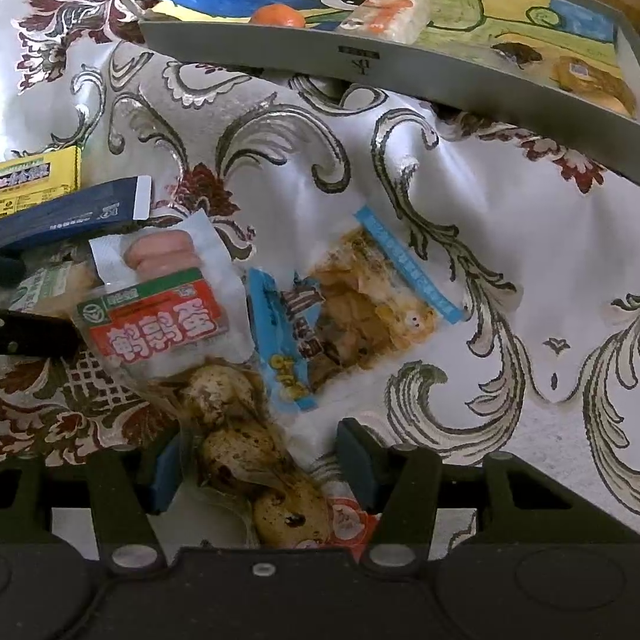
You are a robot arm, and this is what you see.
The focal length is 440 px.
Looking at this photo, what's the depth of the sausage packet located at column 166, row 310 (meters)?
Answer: 0.186 m
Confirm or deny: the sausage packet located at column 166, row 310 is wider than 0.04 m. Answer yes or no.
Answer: yes
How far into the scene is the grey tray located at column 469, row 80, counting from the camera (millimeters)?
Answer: 178 mm
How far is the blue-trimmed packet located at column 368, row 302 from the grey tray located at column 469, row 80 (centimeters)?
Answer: 12.7 cm
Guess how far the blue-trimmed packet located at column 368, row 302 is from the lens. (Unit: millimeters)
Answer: 190 mm
